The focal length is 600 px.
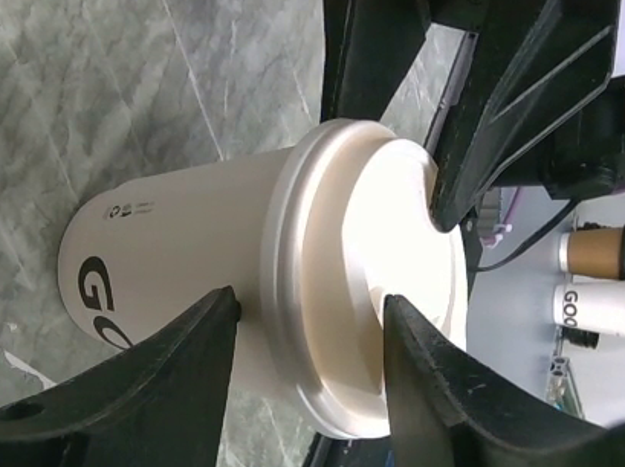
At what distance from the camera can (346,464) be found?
374 mm

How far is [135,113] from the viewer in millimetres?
237

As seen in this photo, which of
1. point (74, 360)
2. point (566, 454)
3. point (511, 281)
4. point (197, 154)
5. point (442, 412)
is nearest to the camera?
point (566, 454)

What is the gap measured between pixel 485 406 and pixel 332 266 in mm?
67

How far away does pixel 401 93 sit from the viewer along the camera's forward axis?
17.14 inches

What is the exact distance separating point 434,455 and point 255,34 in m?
0.261

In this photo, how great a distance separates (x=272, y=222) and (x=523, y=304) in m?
0.651

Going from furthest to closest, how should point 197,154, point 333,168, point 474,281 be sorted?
1. point 474,281
2. point 197,154
3. point 333,168

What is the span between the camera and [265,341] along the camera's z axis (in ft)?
0.491

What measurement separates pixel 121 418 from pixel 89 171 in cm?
16.4

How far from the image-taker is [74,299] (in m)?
0.206

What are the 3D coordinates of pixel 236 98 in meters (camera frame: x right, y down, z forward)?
(-0.036, -0.064, 0.286)

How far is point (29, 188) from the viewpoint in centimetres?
20.2

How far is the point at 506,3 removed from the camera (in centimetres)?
15.2

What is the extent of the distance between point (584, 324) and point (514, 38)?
813 millimetres

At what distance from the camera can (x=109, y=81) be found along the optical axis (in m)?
0.227

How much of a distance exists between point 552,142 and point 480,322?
19.3cm

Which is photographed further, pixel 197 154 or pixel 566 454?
pixel 197 154

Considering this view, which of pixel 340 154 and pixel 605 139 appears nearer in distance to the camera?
pixel 340 154

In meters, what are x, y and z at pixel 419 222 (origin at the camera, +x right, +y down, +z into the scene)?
(0.031, -0.003, 0.172)

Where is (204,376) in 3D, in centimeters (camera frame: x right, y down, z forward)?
(-2.1, 2.7, 11.5)

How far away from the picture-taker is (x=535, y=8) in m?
0.147
